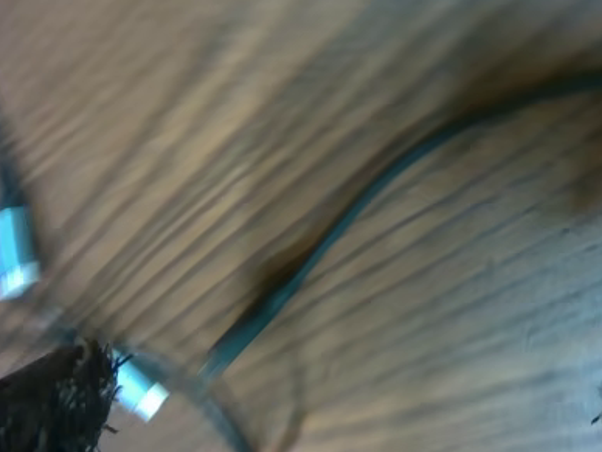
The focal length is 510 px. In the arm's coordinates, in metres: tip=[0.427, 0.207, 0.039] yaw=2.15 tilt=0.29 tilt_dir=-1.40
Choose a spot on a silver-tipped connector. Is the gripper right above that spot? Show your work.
Silver-tipped connector: at (14, 263)
Going straight down, the gripper lands at: (415, 252)
Gap right in the picture ≈ -0.148 m
Gap up in the picture ≈ -0.024 m
Picture right, in the arm's axes = (cos(yaw), sin(yaw)) = (cos(2.15), sin(2.15)) = (-0.547, 0.837)
Picture up, in the arm's axes = (-sin(yaw), cos(yaw)) = (-0.837, -0.547)
Move = gap right × picture right + gap up × picture up = -0.148 × (-0.547, 0.837) + (-0.024) × (-0.837, -0.547) = (0.101, -0.111) m
Target = tip + move = (0.427, 0.207) + (0.101, -0.111) = (0.528, 0.096) m
Distance to move = √(0.101² + (-0.111)²) = 0.150 m
Lined up (within 0.02 m)? 0.150 ≥ 0.02, so no
